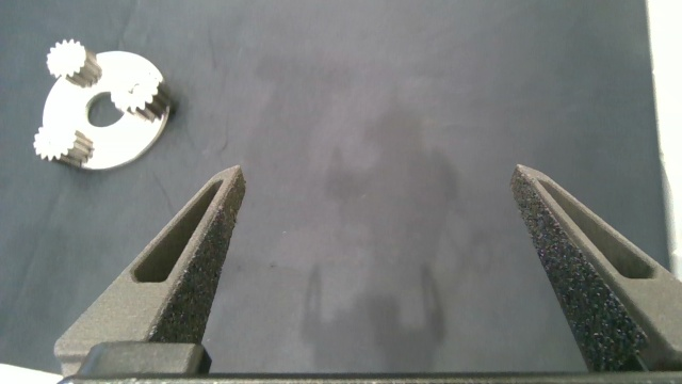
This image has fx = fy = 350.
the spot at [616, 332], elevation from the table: 26.0cm.
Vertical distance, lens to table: 34.2cm.
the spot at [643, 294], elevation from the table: 26.4cm.
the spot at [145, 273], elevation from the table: 26.0cm.
